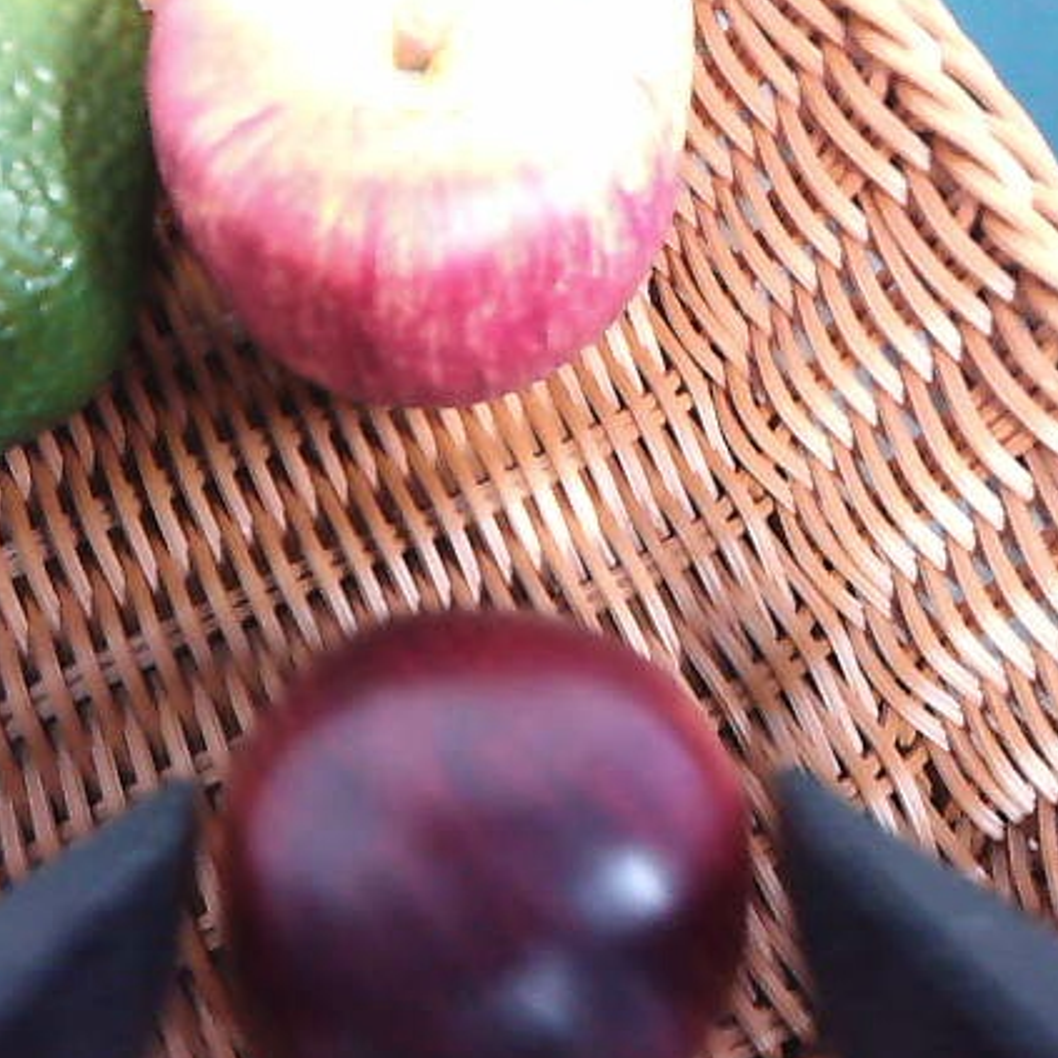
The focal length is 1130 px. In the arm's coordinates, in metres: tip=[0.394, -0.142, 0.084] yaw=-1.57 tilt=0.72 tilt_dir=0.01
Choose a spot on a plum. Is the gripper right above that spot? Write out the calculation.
Plum: pixel (486, 891)
Where the gripper would land: (500, 804)
Offset right in the image ≈ -0.001 m
Offset up in the image ≈ -0.009 m
Image right, in the arm's axes = (cos(yaw), sin(yaw)) = (cos(-1.57), sin(-1.57)) = (0.001, -1.000)
Image up, in the arm's axes = (-sin(yaw), cos(yaw)) = (1.000, 0.001)
Move = offset right × image right + offset up × image up = -0.001 × (0.001, -1.000) + (-0.009) × (1.000, 0.001) = (-0.009, 0.001) m
Goal = tip + move = (0.394, -0.142) + (-0.009, 0.001) = (0.385, -0.141) m
Length of the move = √((-0.009)² + 0.001²) = 0.009 m
Lined up (within 0.02 m)? 0.009 < 0.02, so yes
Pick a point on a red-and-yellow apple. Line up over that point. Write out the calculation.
Red-and-yellow apple: pixel (426, 156)
Where the gripper would land: (500, 804)
Offset right in the image ≈ -0.007 m
Offset up in the image ≈ 0.068 m
Image right, in the arm's axes = (cos(yaw), sin(yaw)) = (cos(-1.57), sin(-1.57)) = (0.001, -1.000)
Image up, in the arm's axes = (-sin(yaw), cos(yaw)) = (1.000, 0.001)
Move = offset right × image right + offset up × image up = -0.007 × (0.001, -1.000) + 0.068 × (1.000, 0.001) = (0.068, 0.007) m
Goal = tip + move = (0.394, -0.142) + (0.068, 0.007) = (0.462, -0.135) m
Length of the move = √(0.068² + 0.007²) = 0.068 m
Lined up before moving (within 0.02 m)? 0.068 ≥ 0.02, so no
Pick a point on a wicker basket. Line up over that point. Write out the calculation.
Wicker basket: pixel (924, 559)
Where the gripper would land: (500, 804)
Offset right in the image ≈ 0.061 m
Offset up in the image ≈ 0.038 m
Image right, in the arm's axes = (cos(yaw), sin(yaw)) = (cos(-1.57), sin(-1.57)) = (0.001, -1.000)
Image up, in the arm's axes = (-sin(yaw), cos(yaw)) = (1.000, 0.001)
Move = offset right × image right + offset up × image up = 0.061 × (0.001, -1.000) + 0.038 × (1.000, 0.001) = (0.038, -0.061) m
Goal = tip + move = (0.394, -0.142) + (0.038, -0.061) = (0.432, -0.203) m
Length of the move = √(0.038² + (-0.061)²) = 0.072 m
Lined up before moving (within 0.02 m)? 0.072 ≥ 0.02, so no
